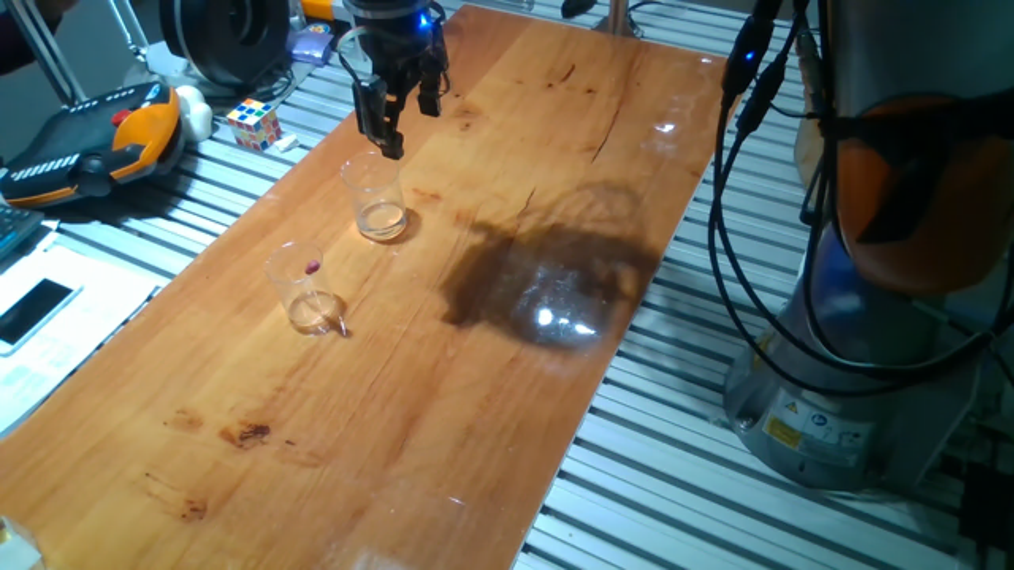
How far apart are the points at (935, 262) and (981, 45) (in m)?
0.138
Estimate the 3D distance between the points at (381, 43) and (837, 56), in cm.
42.1
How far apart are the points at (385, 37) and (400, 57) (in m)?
0.025
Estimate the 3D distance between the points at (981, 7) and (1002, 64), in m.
0.038
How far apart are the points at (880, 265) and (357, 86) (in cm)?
50.2
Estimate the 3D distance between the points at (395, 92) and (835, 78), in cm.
43.6
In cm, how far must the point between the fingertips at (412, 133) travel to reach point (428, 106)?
4.4
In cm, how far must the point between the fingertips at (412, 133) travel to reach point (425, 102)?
4.6
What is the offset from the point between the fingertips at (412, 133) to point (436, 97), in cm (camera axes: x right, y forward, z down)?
2.7, 0.3, -4.3
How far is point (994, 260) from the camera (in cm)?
48.1
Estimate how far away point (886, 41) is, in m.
0.457
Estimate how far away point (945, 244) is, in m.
0.479
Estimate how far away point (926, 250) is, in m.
0.485
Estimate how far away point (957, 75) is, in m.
0.444
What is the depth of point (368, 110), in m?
0.739
